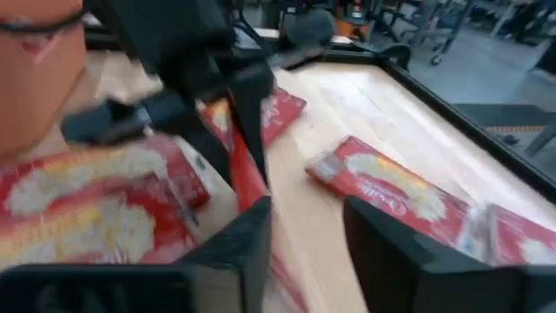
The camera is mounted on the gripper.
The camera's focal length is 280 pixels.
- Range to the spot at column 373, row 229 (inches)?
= 3.0
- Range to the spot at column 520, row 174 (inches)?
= 15.1
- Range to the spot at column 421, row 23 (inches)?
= 127.3
